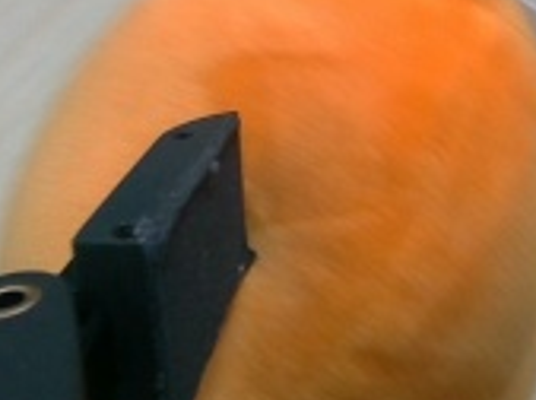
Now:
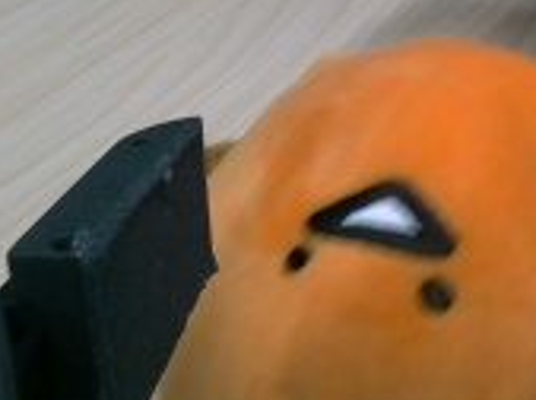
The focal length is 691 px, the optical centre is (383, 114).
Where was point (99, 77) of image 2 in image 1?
out of view
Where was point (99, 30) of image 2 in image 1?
out of view
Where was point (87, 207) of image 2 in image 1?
on the gripper
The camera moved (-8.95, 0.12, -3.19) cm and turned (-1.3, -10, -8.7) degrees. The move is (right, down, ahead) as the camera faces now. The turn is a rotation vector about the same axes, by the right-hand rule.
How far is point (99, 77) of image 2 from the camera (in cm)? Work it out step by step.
In image 1: out of view, so can't triangulate
Estimated depth ≈ 33.5 cm
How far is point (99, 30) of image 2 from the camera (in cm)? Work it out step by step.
In image 1: out of view, so can't triangulate
Estimated depth ≈ 36.7 cm
